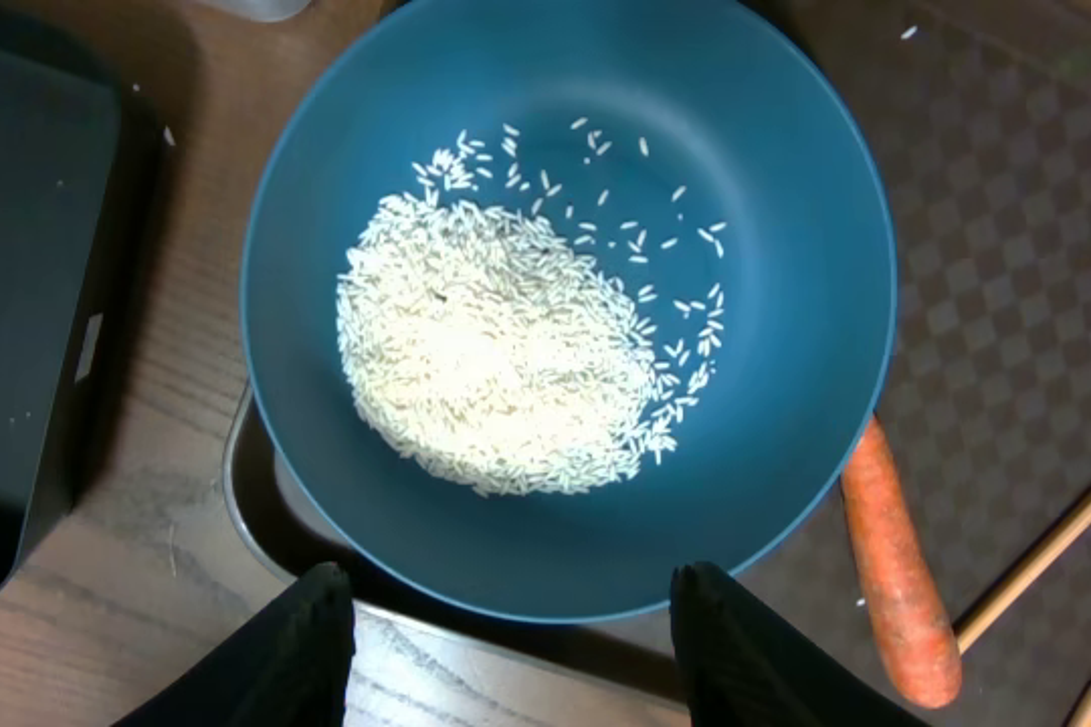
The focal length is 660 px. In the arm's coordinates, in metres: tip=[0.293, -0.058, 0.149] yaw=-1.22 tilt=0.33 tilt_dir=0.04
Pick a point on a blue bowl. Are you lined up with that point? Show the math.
Blue bowl: pixel (681, 73)
Going straight down, the gripper lands at: (469, 402)
Gap right in the image ≈ 0.069 m
Gap up in the image ≈ 0.112 m
Image right, in the arm's axes = (cos(yaw), sin(yaw)) = (cos(-1.22), sin(-1.22)) = (0.344, -0.939)
Image up, in the arm's axes = (-sin(yaw), cos(yaw)) = (0.939, 0.344)
Move = gap right × image right + gap up × image up = 0.069 × (0.344, -0.939) + 0.112 × (0.939, 0.344) = (0.129, -0.026) m
New position = tip + move = (0.293, -0.058) + (0.129, -0.026) = (0.422, -0.084) m
Length of the move = √(0.129² + (-0.026)²) = 0.132 m
Lined up (within 0.02 m)? 0.132 ≥ 0.02, so no
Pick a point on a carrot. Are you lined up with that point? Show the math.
Carrot: pixel (906, 608)
Going straight down, the gripper lands at: (469, 402)
Gap right in the image ≈ 0.167 m
Gap up in the image ≈ -0.080 m
Image right, in the arm's axes = (cos(yaw), sin(yaw)) = (cos(-1.22), sin(-1.22)) = (0.344, -0.939)
Image up, in the arm's axes = (-sin(yaw), cos(yaw)) = (0.939, 0.344)
Move = gap right × image right + gap up × image up = 0.167 × (0.344, -0.939) + (-0.080) × (0.939, 0.344) = (-0.018, -0.184) m
New position = tip + move = (0.293, -0.058) + (-0.018, -0.184) = (0.275, -0.242) m
Length of the move = √((-0.018)² + (-0.184)²) = 0.185 m
Lined up (within 0.02 m)? 0.185 ≥ 0.02, so no
